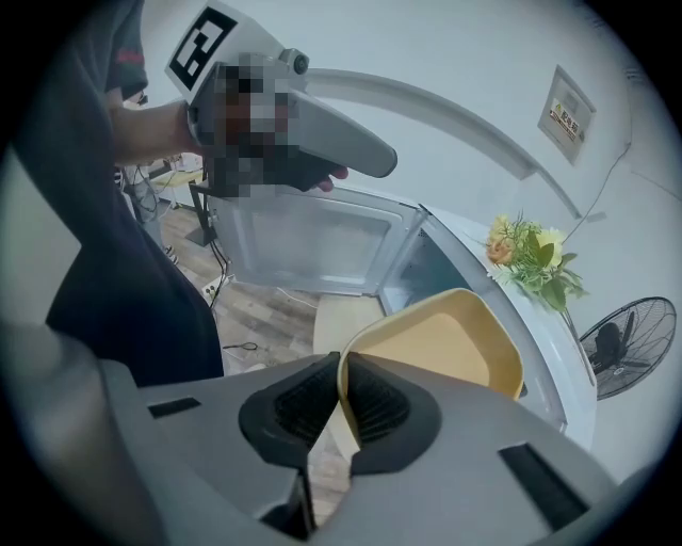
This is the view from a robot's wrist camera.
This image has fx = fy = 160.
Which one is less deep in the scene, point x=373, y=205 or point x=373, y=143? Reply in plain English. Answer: Measured from the camera, the closer of point x=373, y=205 and point x=373, y=143 is point x=373, y=143.
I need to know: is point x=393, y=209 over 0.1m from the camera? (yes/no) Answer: yes
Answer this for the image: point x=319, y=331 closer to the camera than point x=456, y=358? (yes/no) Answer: no
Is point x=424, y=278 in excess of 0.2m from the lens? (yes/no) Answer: yes
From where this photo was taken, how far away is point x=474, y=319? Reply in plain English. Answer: The depth at point x=474, y=319 is 0.146m.
